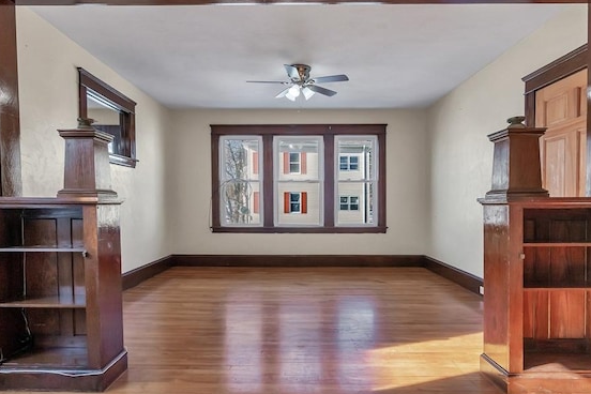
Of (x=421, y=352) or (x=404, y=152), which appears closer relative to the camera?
(x=421, y=352)

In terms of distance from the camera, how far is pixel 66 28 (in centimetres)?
320

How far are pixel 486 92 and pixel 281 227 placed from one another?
358 centimetres

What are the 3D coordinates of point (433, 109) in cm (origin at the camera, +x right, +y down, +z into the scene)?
(214, -135, 568)

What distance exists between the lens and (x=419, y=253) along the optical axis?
6078 mm

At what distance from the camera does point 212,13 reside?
2870mm

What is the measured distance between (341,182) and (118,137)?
3353mm

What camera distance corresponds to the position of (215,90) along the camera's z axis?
4.94 meters

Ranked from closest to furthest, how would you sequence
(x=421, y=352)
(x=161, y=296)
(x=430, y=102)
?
(x=421, y=352)
(x=161, y=296)
(x=430, y=102)

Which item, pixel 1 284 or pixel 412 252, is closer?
pixel 1 284

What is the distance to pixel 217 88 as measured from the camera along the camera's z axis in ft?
15.9

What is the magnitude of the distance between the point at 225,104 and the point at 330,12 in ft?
10.4

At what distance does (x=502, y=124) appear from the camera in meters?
3.68

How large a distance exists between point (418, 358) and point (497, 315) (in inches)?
27.2

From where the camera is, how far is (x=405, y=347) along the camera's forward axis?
2.84 m

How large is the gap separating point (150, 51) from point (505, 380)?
12.9 feet

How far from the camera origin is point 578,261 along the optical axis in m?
2.31

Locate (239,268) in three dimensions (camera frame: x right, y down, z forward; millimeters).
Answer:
(-906, 1150, 6080)

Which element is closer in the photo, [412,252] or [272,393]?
[272,393]

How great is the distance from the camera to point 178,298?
431 centimetres

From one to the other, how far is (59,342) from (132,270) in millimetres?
2265

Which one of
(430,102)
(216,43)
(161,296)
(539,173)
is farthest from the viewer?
(430,102)

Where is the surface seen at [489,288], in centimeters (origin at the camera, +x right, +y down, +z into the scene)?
(124, 58, 235)
